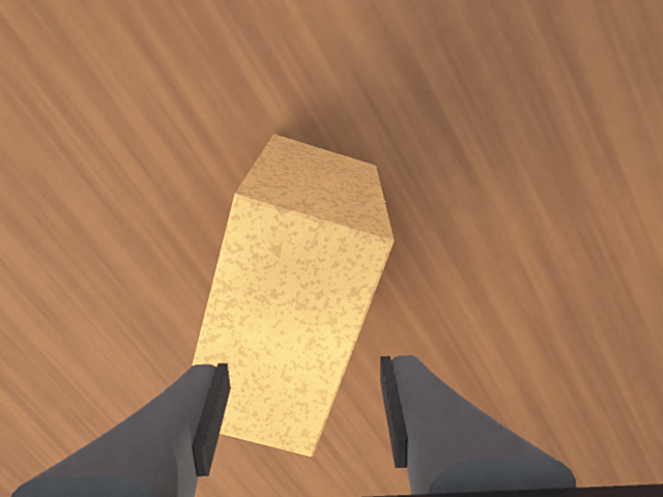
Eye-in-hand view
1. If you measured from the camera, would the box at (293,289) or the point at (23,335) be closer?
The box at (293,289).
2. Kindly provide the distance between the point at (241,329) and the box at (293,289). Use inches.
0.7 in.
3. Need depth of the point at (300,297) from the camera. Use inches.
5.4 in.
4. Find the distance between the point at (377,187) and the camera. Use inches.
6.9 in.
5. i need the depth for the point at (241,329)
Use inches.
5.6 in.
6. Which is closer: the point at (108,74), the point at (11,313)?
The point at (108,74).
